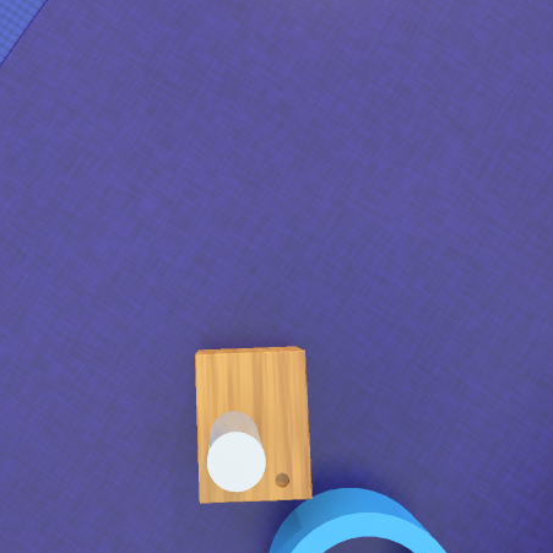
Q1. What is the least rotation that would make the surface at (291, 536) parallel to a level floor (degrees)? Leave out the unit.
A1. 90

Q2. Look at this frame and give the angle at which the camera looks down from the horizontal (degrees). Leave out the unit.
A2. 84

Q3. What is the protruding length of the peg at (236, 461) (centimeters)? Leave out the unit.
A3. 6.0

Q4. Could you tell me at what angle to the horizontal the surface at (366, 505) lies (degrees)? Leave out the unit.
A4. 90

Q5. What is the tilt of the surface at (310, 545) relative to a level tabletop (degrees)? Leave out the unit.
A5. 0

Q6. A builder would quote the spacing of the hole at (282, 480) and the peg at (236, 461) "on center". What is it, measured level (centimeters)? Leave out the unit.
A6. 3.4

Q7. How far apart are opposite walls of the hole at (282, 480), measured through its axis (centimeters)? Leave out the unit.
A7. 0.7

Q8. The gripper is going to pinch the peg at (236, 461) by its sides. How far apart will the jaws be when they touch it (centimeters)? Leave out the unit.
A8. 2.5

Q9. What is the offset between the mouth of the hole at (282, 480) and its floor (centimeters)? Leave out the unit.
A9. 0.4

